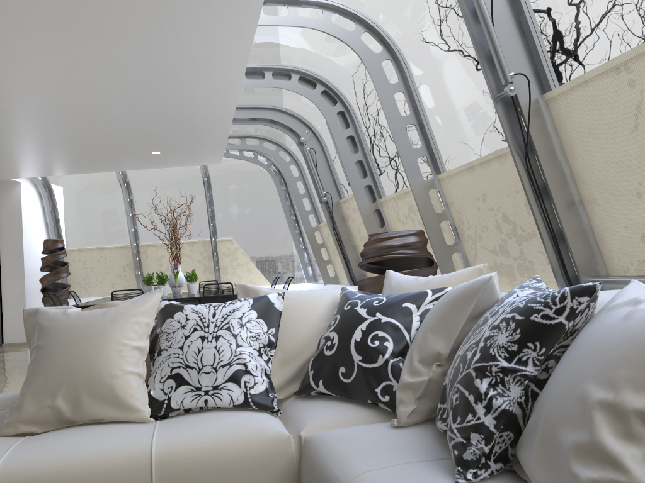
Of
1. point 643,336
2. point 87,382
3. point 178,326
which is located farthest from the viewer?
point 178,326

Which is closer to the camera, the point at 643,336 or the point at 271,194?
the point at 643,336

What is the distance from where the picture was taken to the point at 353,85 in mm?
5883

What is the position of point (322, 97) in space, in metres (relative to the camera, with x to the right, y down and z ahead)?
(0.00, -1.65, 6.36)

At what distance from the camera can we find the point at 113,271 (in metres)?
11.2

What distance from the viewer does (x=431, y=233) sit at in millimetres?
4807

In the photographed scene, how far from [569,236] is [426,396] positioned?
194 centimetres

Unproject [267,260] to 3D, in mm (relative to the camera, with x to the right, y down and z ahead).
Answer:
(-1106, 386, 11212)

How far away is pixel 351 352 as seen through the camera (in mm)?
2114

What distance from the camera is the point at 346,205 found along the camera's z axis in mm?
7486

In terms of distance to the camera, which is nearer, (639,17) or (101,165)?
(639,17)

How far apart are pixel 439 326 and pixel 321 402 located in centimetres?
62

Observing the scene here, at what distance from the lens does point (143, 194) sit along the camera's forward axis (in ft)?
35.7

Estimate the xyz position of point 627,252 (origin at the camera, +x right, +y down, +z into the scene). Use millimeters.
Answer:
(1670, 60, 3064)

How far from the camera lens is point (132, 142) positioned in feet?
25.1

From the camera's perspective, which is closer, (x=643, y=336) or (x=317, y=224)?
(x=643, y=336)

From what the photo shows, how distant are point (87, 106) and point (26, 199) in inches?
198

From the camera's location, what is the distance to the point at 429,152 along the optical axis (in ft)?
15.9

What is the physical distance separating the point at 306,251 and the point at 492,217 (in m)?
7.11

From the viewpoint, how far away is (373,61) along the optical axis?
478 centimetres

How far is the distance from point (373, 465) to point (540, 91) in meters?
2.58

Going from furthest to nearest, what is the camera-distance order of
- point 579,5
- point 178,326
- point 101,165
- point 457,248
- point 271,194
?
point 271,194 → point 101,165 → point 457,248 → point 579,5 → point 178,326

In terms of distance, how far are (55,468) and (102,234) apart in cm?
1004
